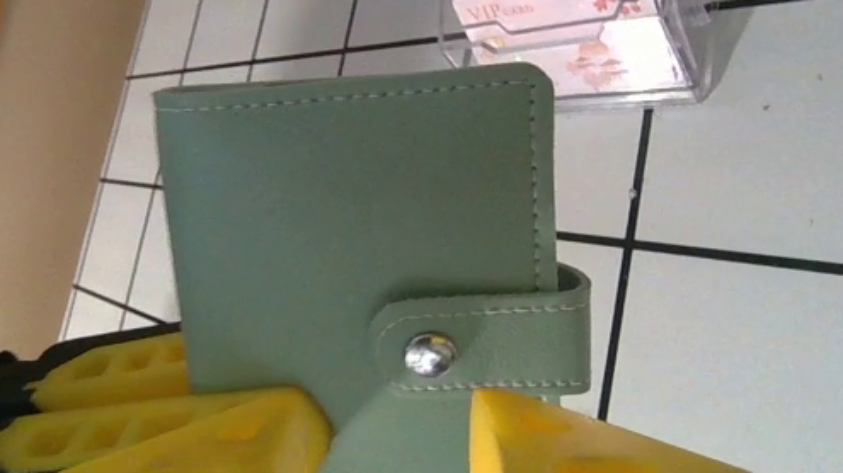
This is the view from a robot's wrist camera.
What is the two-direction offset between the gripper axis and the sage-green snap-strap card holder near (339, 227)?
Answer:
0.8 cm to the left and 0.9 cm up
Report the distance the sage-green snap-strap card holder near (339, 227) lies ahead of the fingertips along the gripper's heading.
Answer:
4.0 cm
